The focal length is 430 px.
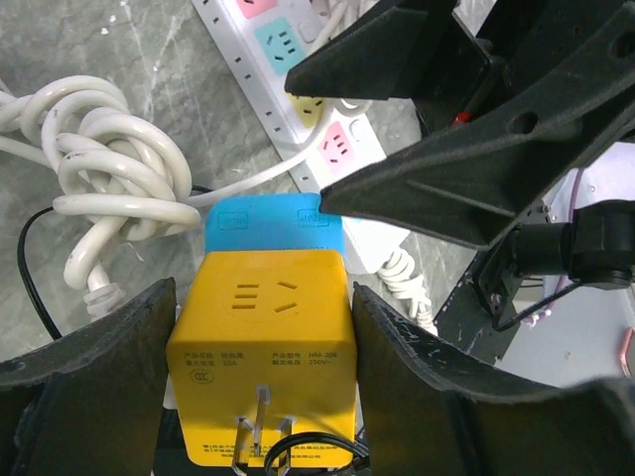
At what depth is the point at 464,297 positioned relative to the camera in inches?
19.11

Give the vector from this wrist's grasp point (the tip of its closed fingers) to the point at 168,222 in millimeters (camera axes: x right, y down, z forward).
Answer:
(-41, -24, 16)

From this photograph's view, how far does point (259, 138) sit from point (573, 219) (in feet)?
1.204

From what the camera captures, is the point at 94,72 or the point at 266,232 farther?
the point at 94,72

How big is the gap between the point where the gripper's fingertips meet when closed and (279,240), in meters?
0.053

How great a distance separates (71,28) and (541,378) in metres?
0.647

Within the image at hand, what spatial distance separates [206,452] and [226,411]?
2.1cm

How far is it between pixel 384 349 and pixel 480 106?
6.37 inches

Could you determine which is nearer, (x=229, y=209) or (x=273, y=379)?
(x=273, y=379)

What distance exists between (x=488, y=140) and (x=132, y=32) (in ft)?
0.755

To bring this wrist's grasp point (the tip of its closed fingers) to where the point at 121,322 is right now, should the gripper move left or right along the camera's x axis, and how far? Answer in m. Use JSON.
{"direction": "left", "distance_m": 0.029}

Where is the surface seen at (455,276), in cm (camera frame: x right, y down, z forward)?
(15.0, 4.2, 48.0)

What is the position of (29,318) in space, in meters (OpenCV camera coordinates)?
(-0.156, 0.044, 0.219)

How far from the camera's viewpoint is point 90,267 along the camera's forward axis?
0.479ft

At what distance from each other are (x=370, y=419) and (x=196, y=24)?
284 mm

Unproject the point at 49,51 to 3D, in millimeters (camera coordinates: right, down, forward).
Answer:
(-154, -107, 232)

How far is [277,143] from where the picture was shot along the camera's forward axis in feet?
1.063

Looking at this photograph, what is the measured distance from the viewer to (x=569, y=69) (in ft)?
0.484

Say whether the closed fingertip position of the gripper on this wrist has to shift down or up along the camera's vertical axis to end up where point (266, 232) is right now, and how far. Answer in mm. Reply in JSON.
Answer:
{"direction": "up", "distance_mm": 21}

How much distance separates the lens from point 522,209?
7.14 inches

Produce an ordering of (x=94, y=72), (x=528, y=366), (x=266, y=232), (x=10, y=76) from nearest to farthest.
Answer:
(x=266, y=232) → (x=10, y=76) → (x=94, y=72) → (x=528, y=366)

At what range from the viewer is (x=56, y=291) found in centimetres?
22.8

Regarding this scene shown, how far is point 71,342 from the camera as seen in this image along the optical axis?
8.7 cm

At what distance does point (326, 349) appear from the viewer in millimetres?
125

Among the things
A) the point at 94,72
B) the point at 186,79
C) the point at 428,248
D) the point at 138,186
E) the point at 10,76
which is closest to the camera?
the point at 138,186

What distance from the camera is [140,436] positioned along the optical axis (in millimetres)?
104
